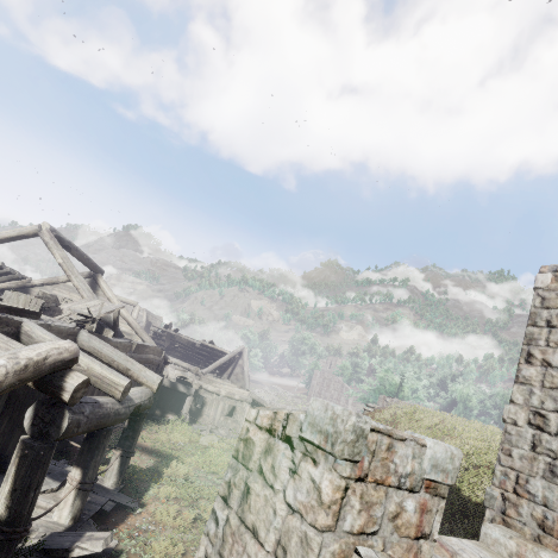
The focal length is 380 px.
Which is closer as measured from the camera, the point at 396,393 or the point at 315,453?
the point at 315,453

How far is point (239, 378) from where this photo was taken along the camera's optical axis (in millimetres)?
30434

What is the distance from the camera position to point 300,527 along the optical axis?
235 cm

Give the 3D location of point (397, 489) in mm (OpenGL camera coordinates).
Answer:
(860, -1530, -2610)

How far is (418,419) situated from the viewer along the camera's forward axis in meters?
13.4

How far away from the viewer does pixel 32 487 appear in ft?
16.1

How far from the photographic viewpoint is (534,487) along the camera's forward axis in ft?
16.9

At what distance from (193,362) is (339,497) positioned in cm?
3387

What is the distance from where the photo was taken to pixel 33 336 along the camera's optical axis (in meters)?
7.47

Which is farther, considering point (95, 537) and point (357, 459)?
point (95, 537)

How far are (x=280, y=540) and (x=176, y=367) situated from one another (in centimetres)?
2464

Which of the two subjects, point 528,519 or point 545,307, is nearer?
point 528,519

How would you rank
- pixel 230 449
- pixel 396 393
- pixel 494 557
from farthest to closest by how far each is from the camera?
pixel 396 393
pixel 230 449
pixel 494 557

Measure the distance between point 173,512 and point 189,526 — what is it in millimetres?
479

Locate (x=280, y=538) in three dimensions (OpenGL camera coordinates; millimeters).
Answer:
(11, -1754, -2449)

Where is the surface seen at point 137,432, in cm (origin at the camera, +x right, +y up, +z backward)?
(-346, -382, -929)

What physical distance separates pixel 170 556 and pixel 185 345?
26.7m

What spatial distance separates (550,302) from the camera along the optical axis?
241 inches

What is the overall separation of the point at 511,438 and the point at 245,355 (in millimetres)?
27060

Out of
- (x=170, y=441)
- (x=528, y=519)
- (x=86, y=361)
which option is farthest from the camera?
(x=170, y=441)

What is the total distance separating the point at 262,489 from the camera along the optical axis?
9.20 feet

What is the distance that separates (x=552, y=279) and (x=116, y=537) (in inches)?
358

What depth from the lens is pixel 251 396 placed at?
28121mm
